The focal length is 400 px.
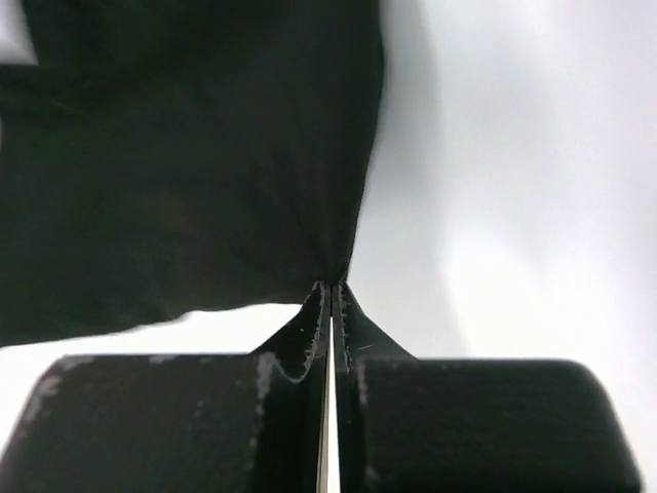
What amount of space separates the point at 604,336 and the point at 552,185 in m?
0.107

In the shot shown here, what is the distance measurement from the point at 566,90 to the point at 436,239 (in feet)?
0.385

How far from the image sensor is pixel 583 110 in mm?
221

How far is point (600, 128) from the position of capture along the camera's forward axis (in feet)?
0.723

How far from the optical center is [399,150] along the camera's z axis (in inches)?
10.40

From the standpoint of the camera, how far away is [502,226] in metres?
0.253

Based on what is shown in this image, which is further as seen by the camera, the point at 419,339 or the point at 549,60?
the point at 419,339

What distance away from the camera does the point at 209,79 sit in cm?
23.8

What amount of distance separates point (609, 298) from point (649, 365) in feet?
0.173

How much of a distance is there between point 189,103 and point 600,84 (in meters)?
0.244

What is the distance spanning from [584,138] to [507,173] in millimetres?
46

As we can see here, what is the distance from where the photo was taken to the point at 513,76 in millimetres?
229

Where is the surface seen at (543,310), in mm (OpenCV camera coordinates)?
(141, 49, 259)

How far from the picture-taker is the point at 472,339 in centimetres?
28.2

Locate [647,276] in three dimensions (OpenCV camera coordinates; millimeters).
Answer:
(191, 24, 232)

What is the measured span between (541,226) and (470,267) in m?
0.052

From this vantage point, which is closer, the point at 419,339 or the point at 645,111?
the point at 645,111

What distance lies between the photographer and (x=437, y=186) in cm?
26.2

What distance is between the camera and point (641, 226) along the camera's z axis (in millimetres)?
225

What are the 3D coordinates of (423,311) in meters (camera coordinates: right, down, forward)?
(0.066, 0.055, 0.290)
